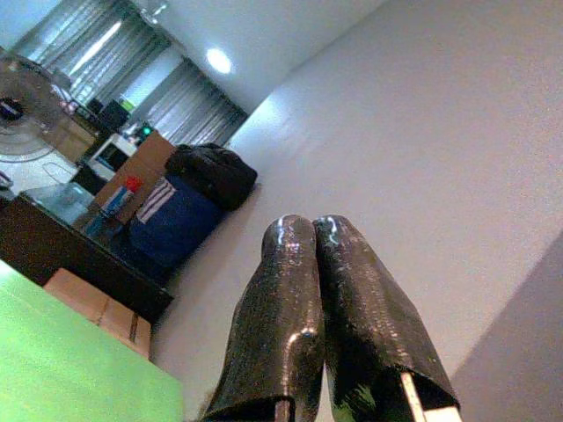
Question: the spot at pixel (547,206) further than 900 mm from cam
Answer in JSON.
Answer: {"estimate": false}

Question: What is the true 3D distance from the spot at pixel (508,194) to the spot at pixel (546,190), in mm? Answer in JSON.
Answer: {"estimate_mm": 41}

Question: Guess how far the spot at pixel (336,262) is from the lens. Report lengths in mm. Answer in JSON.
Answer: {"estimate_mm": 73}

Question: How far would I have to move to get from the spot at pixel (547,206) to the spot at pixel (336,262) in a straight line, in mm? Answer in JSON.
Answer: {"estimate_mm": 407}

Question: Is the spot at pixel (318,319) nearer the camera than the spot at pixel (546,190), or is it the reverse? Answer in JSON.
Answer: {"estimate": "spot at pixel (318,319)"}

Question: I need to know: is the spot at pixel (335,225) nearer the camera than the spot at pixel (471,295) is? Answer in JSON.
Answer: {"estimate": true}

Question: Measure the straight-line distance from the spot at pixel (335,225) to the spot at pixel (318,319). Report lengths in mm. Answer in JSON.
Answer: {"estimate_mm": 31}

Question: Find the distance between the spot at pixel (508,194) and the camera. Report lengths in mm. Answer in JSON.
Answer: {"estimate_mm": 426}

